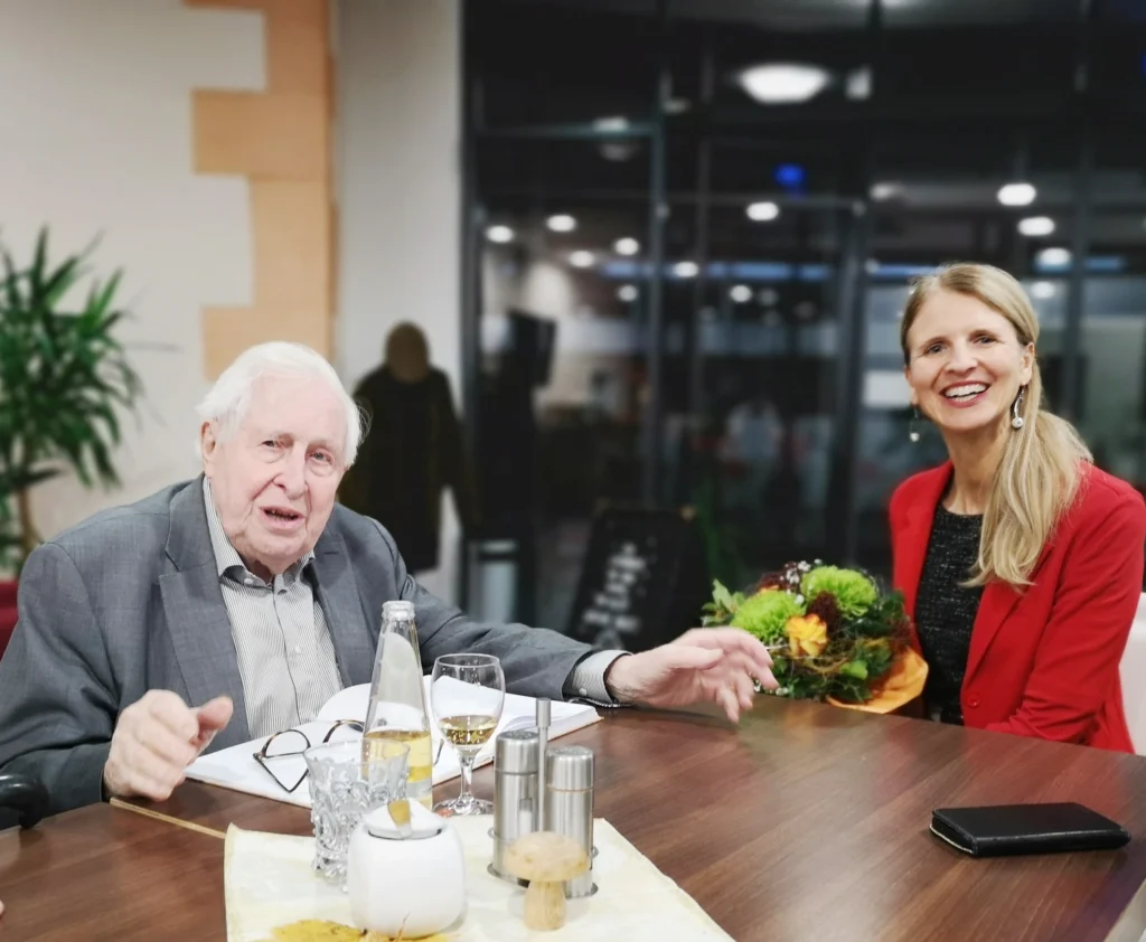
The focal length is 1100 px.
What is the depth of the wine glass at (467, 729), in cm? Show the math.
Edges: (467, 653), (467, 815)
True size ≈ 19.2 cm
Size in the image = 815 − 653 = 162 px
Depth = focal length × true size ÷ size in the image = 1100 × 19.2 ÷ 162 = 130.4 cm
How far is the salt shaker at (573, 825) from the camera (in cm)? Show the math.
Edges: (570, 745), (571, 899)
True size ≈ 15.3 cm
Size in the image = √((571 − 570)² + (899 − 745)²) = 154 px
Depth = focal length × true size ÷ size in the image = 1100 × 15.3 ÷ 154 = 109.3 cm
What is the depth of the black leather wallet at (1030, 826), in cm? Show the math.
Edges: (933, 835), (1120, 824)
True size ≈ 21.3 cm
Size in the image = √((1120 − 933)² + (835 − 824)²) = 187 px
Depth = focal length × true size ÷ size in the image = 1100 × 21.3 ÷ 187 = 125.3 cm
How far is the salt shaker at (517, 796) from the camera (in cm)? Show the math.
Edges: (518, 729), (512, 882)
True size ≈ 16.2 cm
Size in the image = √((518 − 512)² + (882 − 729)²) = 153 px
Depth = focal length × true size ÷ size in the image = 1100 × 16.2 ÷ 153 = 116.5 cm
